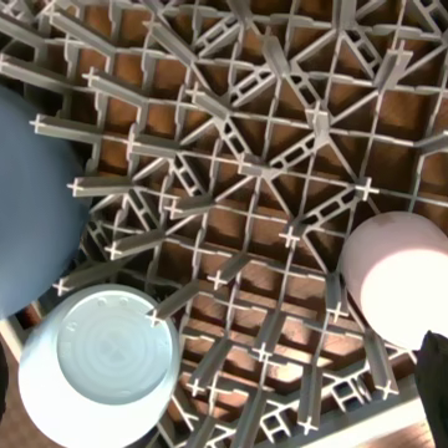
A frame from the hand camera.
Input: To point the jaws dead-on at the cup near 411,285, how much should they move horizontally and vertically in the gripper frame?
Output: It's 10.2 cm to the right and 4.6 cm down.
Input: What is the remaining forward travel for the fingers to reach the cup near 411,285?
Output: The cup near 411,285 is 10.6 cm ahead.
